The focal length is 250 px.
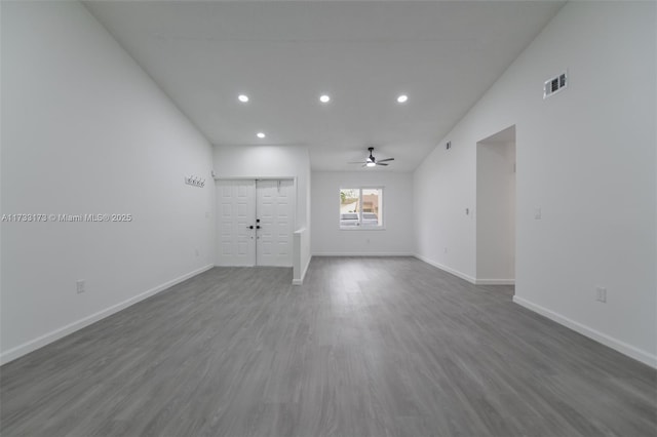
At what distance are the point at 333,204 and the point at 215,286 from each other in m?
4.61

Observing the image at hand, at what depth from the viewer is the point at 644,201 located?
2.11 metres

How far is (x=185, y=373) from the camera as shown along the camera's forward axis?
74.0 inches

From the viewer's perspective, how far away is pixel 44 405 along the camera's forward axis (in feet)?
5.13

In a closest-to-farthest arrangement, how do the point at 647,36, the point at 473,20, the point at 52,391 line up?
1. the point at 52,391
2. the point at 647,36
3. the point at 473,20

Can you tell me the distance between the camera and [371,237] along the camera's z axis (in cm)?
805

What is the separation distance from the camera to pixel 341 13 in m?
2.97

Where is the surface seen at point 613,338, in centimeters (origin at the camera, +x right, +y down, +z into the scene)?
(266, 112, 229)

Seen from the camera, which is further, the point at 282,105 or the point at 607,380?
the point at 282,105

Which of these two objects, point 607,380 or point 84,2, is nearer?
point 607,380

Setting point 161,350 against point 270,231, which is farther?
point 270,231

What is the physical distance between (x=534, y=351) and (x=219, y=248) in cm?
606

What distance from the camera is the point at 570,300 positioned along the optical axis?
273cm

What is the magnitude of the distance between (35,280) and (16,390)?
1.04m

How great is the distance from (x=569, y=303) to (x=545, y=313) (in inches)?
13.6

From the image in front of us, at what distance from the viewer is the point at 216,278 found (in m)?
4.91

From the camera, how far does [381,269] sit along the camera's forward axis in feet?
19.4

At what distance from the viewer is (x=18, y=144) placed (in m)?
2.20

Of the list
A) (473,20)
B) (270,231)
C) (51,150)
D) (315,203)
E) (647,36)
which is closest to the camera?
(647,36)

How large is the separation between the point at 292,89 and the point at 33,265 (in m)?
3.89

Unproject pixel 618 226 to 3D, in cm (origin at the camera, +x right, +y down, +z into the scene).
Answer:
(270, 7, 229)

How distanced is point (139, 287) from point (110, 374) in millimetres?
2045

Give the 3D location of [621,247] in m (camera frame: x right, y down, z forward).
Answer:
(2.70, 0.27, 2.26)
